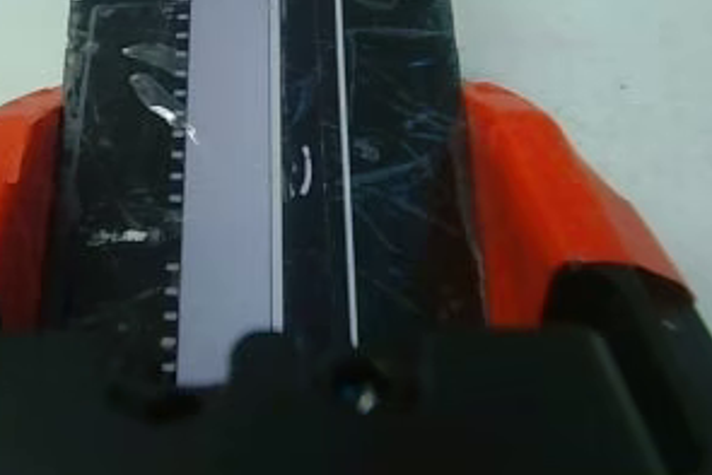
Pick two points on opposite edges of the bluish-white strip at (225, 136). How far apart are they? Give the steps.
Actual size ≈ 1.4 cm
Edge pixels: (187, 136), (281, 136)
Size in pixels = 281 - 187 = 94 px
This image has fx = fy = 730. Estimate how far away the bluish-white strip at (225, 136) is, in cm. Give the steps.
Distance from the camera = focal length * actual size / size in pixels = 730 * 1.4 / 94 = 10.9 cm
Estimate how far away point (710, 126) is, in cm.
14.2
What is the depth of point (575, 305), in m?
0.08
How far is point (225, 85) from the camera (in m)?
0.11
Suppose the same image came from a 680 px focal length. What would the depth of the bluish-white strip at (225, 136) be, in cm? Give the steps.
Distance from the camera = focal length * actual size / size in pixels = 680 * 1.4 / 94 = 10.1 cm
